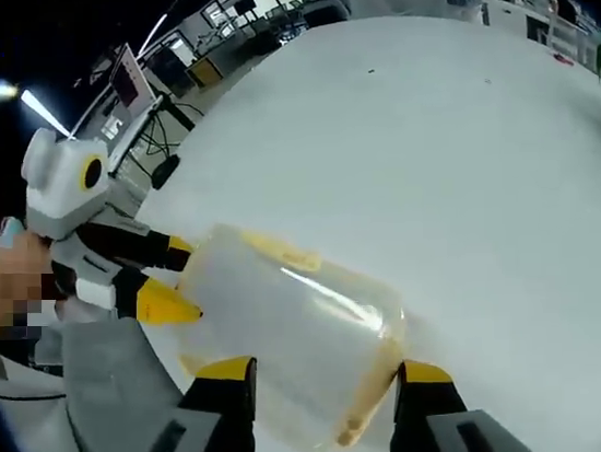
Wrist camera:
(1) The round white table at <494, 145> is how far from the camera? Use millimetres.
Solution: About 184 mm.
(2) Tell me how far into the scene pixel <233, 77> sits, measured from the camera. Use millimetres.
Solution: Approximately 3364 mm.
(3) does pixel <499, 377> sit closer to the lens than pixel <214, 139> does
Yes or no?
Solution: Yes.
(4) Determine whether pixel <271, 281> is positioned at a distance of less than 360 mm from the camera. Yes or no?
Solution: Yes.
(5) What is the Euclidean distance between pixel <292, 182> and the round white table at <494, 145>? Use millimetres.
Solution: Straight line: 254 mm.
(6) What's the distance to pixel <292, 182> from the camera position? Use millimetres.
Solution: Its depth is about 282 mm.
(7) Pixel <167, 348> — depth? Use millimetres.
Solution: 256 mm, roughly.
